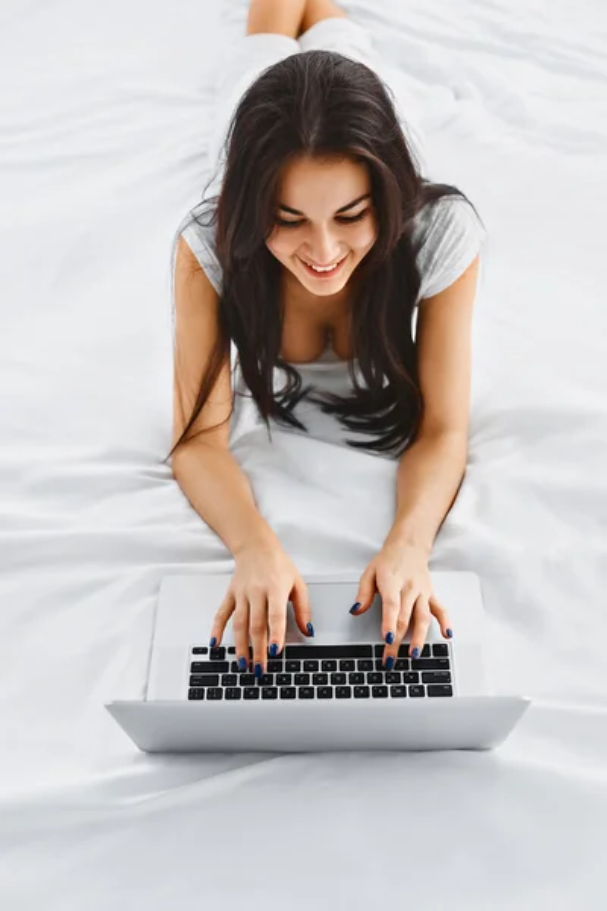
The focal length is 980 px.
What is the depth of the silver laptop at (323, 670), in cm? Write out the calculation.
Endpoints: (106, 704), (527, 704)
Physical span ≈ 39.5 cm
Span in pixels = 527 - 106 = 421 px
Distance from the camera = focal length · physical span / span in pixels = 980 · 39.5 / 421 = 91.9 cm
